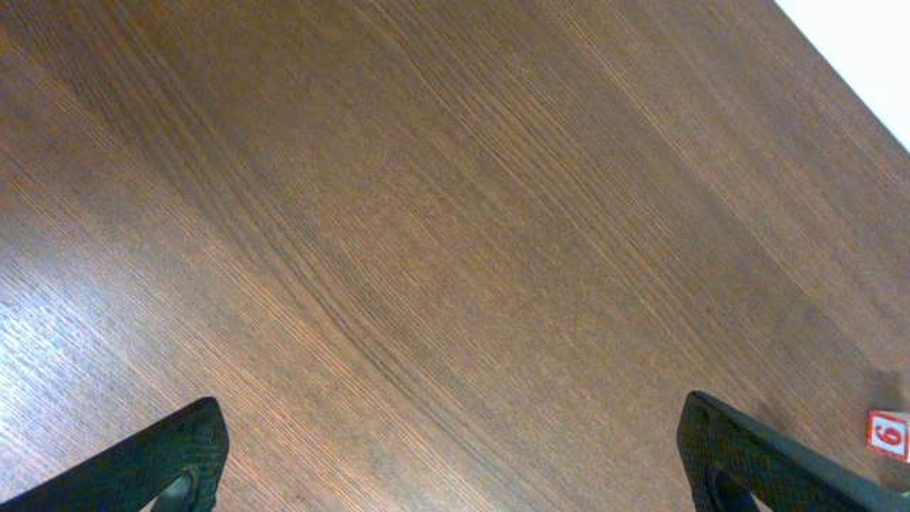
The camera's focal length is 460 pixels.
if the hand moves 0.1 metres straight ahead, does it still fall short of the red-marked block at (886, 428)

yes

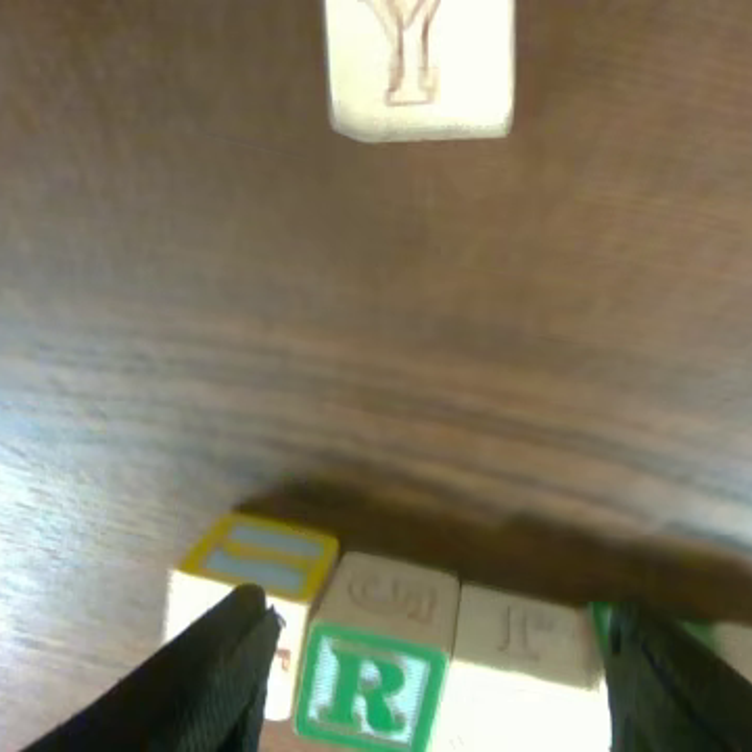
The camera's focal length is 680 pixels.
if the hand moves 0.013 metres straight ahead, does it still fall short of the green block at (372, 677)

yes

